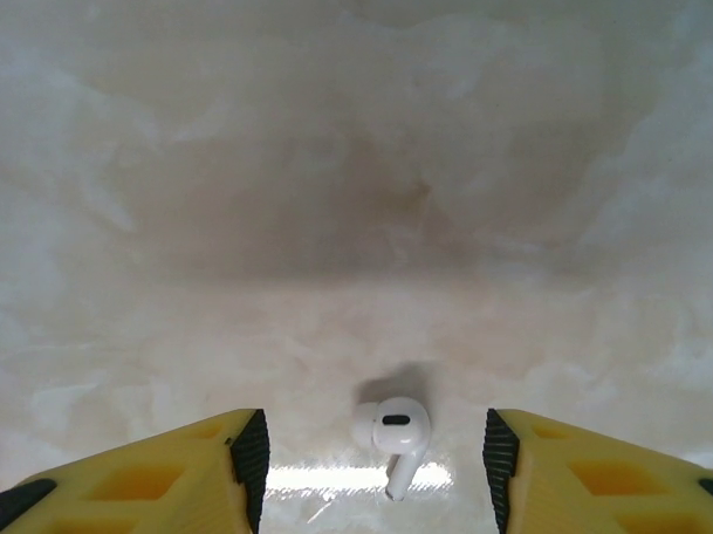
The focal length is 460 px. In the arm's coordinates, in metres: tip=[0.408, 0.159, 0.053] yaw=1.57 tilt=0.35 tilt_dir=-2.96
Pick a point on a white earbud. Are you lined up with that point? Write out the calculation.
White earbud: at (397, 435)
Spot straight below the gripper: (385, 363)
Gap right in the picture ≈ 0.003 m
Gap up in the picture ≈ -0.015 m
Picture right, in the arm's axes = (cos(yaw), sin(yaw)) = (cos(1.57), sin(1.57)) = (0.001, 1.000)
Picture up, in the arm's axes = (-sin(yaw), cos(yaw)) = (-1.000, 0.001)
Move = gap right × picture right + gap up × picture up = 0.003 × (0.001, 1.000) + (-0.015) × (-1.000, 0.001) = (0.015, 0.003) m
Goal = tip + move = (0.408, 0.159) + (0.015, 0.003) = (0.423, 0.162) m
Length of the move = √(0.015² + 0.003²) = 0.015 m
Lined up (within 0.02 m)? 0.015 < 0.02, so yes
